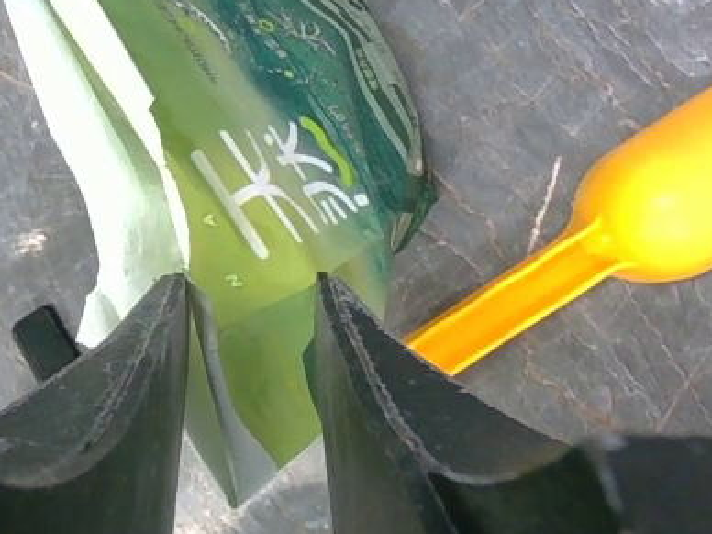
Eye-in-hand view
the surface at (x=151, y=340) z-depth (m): 0.108
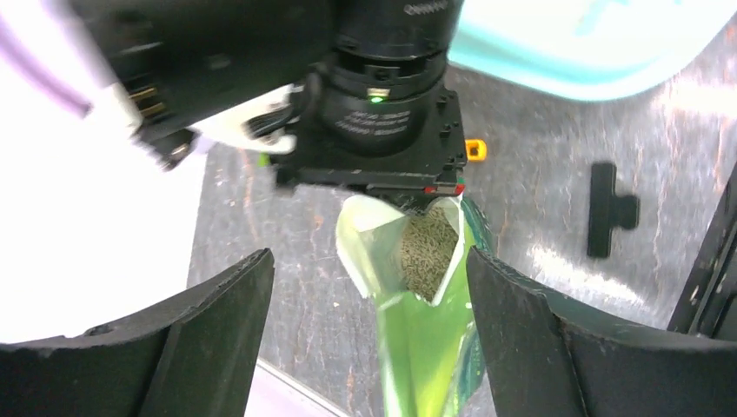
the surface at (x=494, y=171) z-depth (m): 0.446
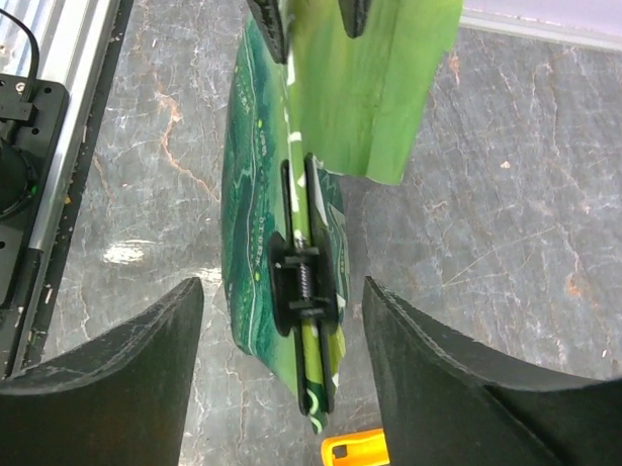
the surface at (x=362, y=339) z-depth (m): 0.361
